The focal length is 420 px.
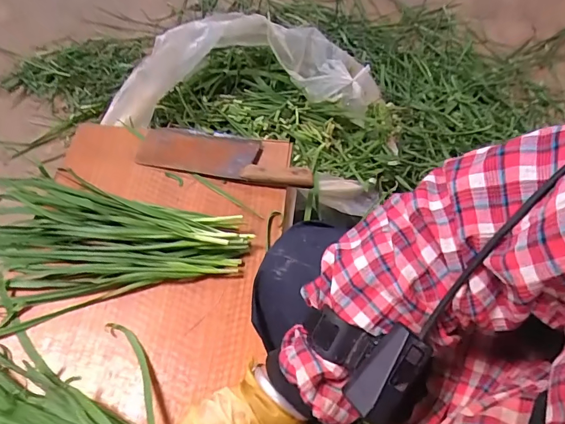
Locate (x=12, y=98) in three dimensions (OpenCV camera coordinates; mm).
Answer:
(-759, -320, 1183)

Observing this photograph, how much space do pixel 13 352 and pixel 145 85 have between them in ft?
1.69

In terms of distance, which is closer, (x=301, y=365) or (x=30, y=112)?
(x=301, y=365)

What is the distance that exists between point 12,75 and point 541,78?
5.070 ft

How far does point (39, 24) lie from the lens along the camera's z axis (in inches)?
57.62

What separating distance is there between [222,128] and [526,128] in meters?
0.82

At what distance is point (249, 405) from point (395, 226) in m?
0.19

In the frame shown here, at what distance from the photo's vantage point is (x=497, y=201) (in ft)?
0.90

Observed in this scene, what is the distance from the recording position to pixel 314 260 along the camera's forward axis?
0.45 m

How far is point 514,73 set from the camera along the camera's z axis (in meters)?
1.24

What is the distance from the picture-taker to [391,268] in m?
0.31

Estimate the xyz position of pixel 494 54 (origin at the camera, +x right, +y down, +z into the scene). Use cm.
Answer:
(66.6, -49.6, 132.0)

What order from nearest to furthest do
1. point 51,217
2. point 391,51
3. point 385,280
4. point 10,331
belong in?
point 385,280 < point 10,331 < point 51,217 < point 391,51

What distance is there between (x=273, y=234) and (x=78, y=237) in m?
0.27

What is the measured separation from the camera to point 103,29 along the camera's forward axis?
144.2 centimetres

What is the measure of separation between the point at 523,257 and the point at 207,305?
388mm

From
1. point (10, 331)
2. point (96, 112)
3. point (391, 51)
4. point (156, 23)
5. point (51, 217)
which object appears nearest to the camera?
point (10, 331)

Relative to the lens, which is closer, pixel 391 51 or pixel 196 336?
pixel 196 336

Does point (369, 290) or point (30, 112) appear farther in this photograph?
point (30, 112)

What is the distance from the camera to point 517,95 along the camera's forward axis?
3.938 feet

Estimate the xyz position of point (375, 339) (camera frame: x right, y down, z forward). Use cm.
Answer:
(7.2, 9.9, 32.6)

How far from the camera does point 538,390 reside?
0.31m

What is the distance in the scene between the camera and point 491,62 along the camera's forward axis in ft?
4.18
